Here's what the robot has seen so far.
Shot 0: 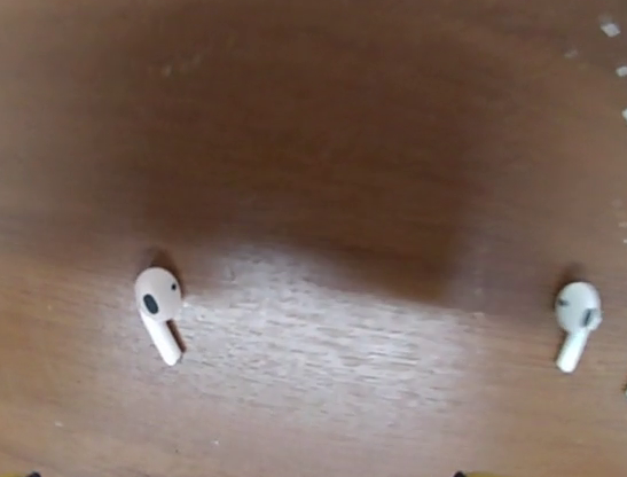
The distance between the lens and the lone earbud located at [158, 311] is 13.1 cm.
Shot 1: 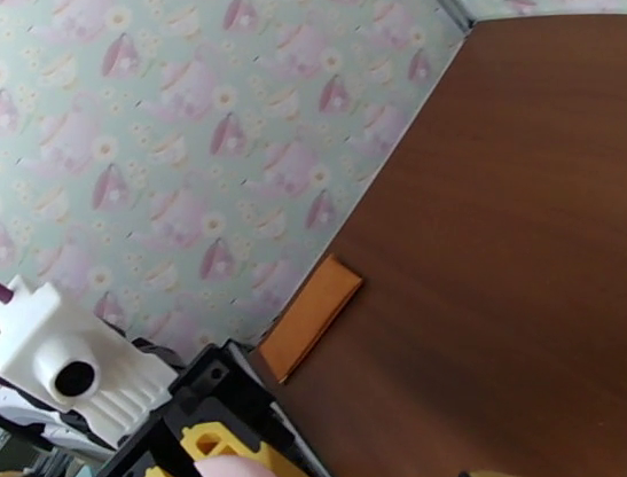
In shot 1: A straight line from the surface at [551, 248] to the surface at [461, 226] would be 13.2 cm long.
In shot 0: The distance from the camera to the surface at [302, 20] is 12.2 cm.
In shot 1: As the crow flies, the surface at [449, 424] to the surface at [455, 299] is 13.8 cm.
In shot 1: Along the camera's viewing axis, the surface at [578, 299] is 38.7 cm out.
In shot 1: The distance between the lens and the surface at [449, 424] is 41.4 cm.
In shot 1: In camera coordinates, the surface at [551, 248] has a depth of 44.0 cm.
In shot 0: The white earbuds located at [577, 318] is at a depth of 13.3 cm.
